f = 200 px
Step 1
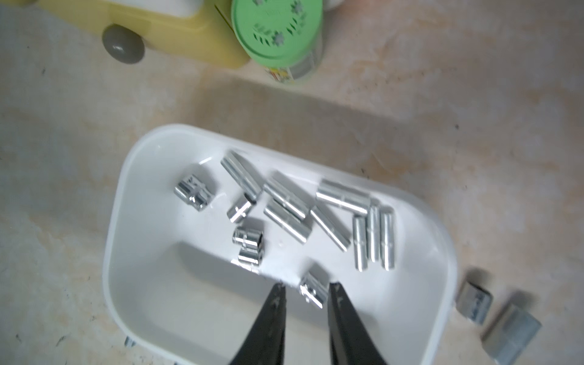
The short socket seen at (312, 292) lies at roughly 0.20 metres from the camera.
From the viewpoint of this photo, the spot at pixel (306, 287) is 0.20 metres away.
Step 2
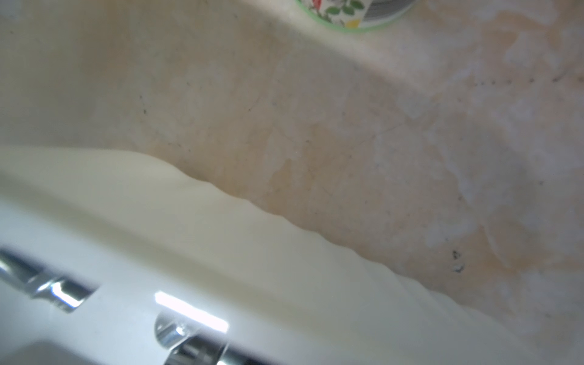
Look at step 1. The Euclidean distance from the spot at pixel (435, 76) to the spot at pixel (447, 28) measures 0.04 metres.
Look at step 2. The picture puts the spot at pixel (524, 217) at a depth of 0.09 metres.
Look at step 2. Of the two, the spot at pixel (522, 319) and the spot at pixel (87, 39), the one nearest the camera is the spot at pixel (87, 39).
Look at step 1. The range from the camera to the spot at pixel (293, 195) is 0.20 metres.
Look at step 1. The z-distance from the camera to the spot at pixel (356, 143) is 0.19 metres.
